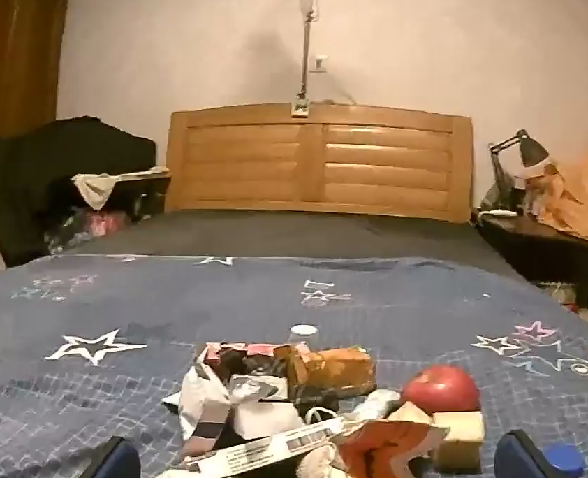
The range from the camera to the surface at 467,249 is 4.6 ft.
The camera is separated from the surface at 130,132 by 7.4 ft.
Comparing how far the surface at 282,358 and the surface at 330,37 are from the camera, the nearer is the surface at 282,358.
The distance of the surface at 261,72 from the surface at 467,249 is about 4.5 ft.
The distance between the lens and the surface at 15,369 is 1.5 ft.
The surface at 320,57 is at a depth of 6.7 ft.
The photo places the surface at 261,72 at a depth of 6.9 ft.
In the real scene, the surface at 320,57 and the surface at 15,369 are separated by 6.5 ft, point to point.
